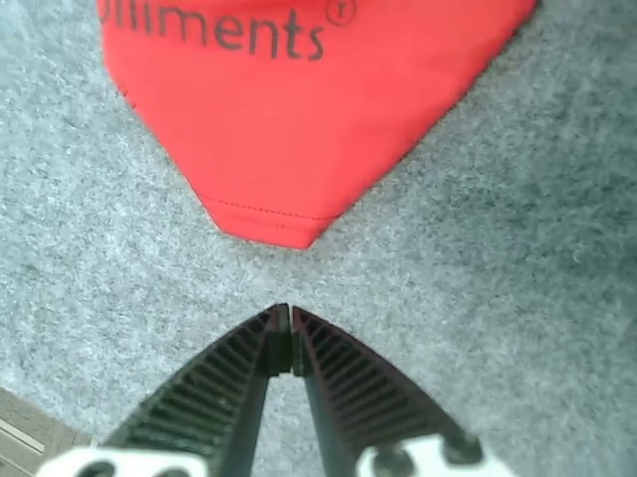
Prompt: Need depth of the red shirt at column 299, row 110 from the camera. Answer in inches. No need to be exact.
Response: 7 in.

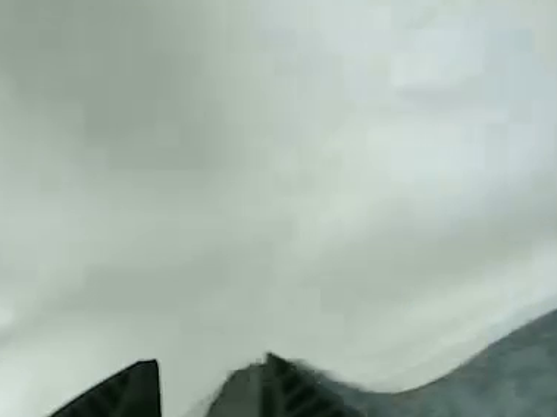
Prompt: Need depth of the white shirt at column 175, row 132 from the camera. Answer in inches. No need to be exact.
Response: 7 in.

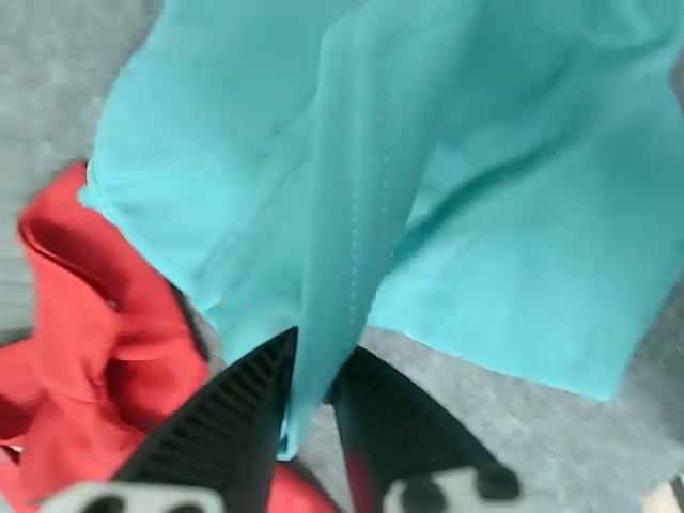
Prompt: Need depth of point column 565, row 268 from the camera. Answer in inches. No need to be exact.
Response: 8 in.

